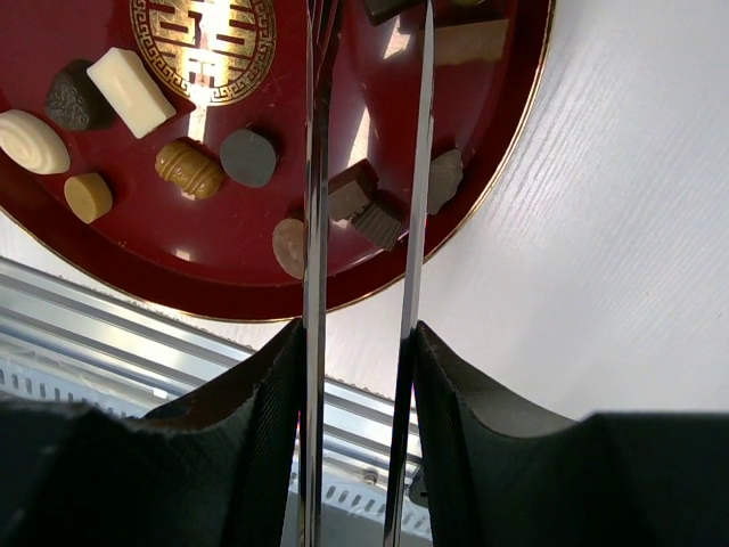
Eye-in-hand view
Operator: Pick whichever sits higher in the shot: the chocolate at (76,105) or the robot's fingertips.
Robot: The chocolate at (76,105) is higher in the shot.
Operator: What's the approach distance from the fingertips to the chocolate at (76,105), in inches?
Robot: Around 4.6 inches forward.
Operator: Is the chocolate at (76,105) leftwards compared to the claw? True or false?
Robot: true
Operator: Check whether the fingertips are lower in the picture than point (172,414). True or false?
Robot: False.
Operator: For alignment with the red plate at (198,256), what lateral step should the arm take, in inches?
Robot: I'd say 3.9 inches left.
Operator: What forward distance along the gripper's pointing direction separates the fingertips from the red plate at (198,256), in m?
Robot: The red plate at (198,256): 0.096 meters.
